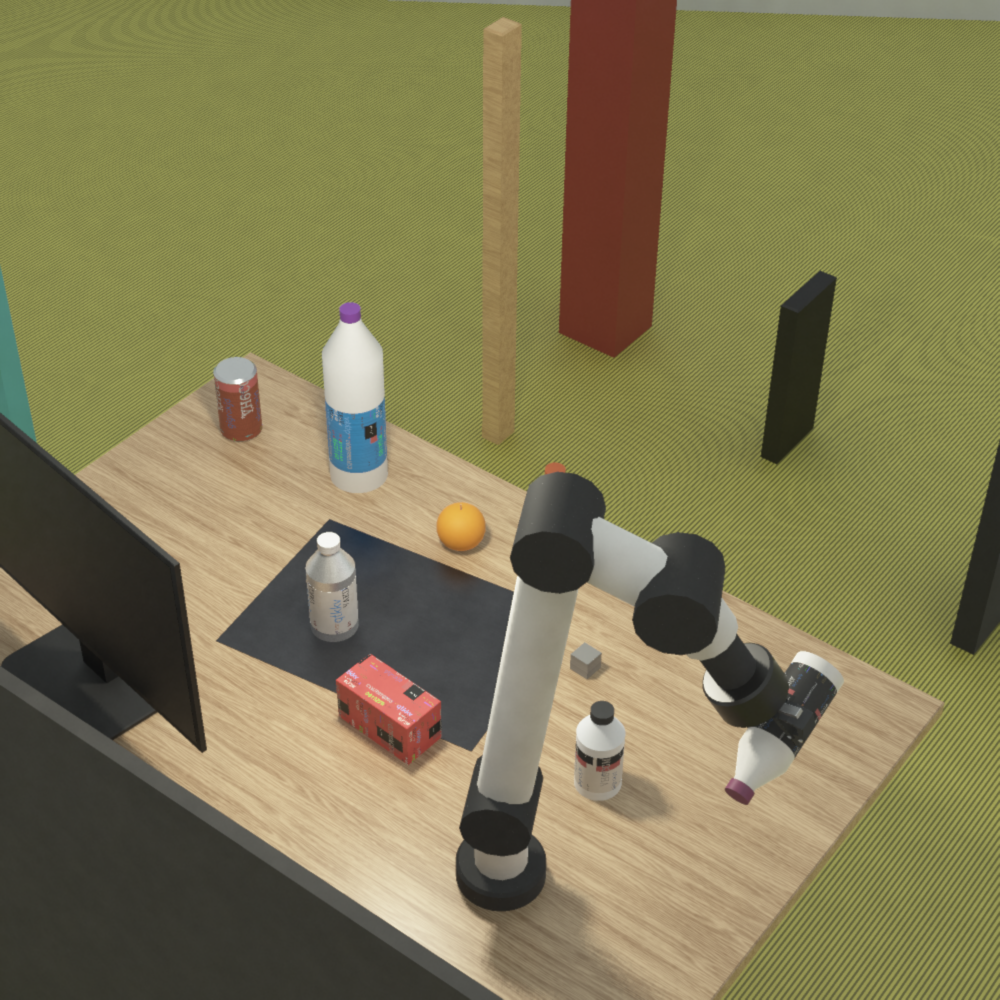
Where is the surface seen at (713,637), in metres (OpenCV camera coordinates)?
(0.212, 0.137, 1.842)

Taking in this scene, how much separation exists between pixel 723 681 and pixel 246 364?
1.174m

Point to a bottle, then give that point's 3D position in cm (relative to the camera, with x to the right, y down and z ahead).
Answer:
[770,740], at (29.0, 25.7, 198.6)

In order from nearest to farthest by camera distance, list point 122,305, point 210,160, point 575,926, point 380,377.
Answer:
1. point 575,926
2. point 380,377
3. point 122,305
4. point 210,160

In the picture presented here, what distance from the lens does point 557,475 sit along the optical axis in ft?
6.198

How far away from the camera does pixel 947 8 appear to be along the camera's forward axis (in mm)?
5705

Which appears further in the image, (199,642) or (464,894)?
(199,642)

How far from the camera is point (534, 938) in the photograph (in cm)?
221.3

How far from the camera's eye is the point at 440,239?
4.797 metres

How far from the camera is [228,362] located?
9.348 ft

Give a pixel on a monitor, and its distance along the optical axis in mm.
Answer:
[94, 600], 2356 mm

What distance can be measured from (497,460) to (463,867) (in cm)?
196.7

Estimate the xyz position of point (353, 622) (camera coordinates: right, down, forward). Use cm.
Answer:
(-20.3, 17.0, 257.2)

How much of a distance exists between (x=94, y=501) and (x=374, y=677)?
0.453m

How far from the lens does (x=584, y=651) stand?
252.5 cm

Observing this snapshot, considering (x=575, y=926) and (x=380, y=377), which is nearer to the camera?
(x=575, y=926)

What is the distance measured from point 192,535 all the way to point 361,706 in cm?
47.5

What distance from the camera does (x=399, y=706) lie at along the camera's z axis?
94.11 inches

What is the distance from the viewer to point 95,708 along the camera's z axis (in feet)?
8.094
